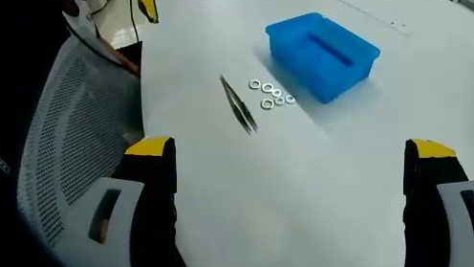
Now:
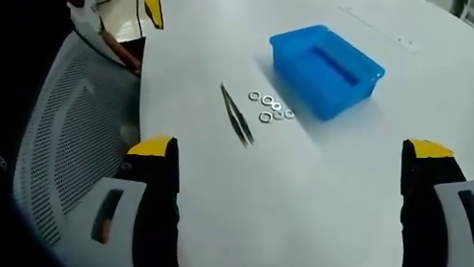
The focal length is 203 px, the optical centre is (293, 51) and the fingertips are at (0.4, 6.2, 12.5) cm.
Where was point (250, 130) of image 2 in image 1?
[253, 117]
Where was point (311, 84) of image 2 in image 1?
[309, 70]
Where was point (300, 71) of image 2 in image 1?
[297, 57]
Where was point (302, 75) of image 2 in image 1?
[299, 61]
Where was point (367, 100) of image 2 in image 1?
[365, 81]
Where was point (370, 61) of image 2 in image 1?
[365, 43]
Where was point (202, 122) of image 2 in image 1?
[204, 114]
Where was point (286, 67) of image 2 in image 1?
[283, 55]
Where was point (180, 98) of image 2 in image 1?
[180, 93]
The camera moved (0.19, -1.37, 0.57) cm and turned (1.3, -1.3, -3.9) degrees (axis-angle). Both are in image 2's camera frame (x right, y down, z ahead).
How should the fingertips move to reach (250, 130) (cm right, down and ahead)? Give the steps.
In image 1: (253, 117)
Lens distortion: too large to triangulate
Depth ≈ 25.5 cm
Right of the camera ≈ -5.9 cm
Down from the camera ≈ 10.6 cm
Offset = (right, down, depth) - fingertips = (-5.9, 10.6, 25.5) - (0.4, 6.2, 12.5) = (-6.3, 4.4, 13.0) cm
Between the fingers? no
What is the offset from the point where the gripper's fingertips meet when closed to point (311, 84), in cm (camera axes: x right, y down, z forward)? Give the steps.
In image 1: (309, 70)
Lens distortion: small
Corrected for the turn = (309, 70) rotated by (-1.3, 1.3, 3.9) degrees = (312, 76)
Parallax in y = 76 - 84 = -8 px, too small to triangulate
Depth ≈ 27.2 cm
Right of the camera = (x - centre x) · depth / focal length = (311 - 293) · 27.2 / 203 = 2.4 cm
Down from the camera = (y - centre y) · depth / focal length = (84 - 51) · 27.2 / 203 = 4.4 cm
Offset = (right, down, depth) - fingertips = (2.4, 4.4, 27.2) - (0.4, 6.2, 12.5) = (2.0, -1.8, 14.7) cm
Between the fingers? no
